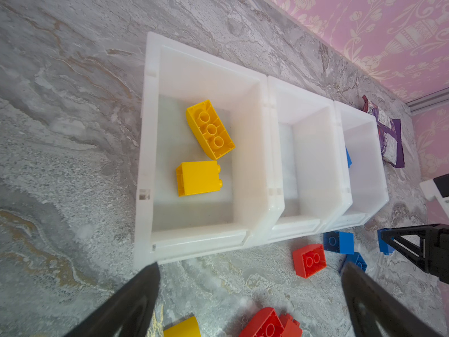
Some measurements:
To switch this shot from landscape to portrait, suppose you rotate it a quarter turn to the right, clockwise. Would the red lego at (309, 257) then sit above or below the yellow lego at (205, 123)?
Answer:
Below.
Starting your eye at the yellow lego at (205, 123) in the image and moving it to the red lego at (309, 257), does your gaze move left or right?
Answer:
Right.
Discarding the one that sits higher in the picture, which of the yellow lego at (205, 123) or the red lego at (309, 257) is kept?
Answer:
The red lego.
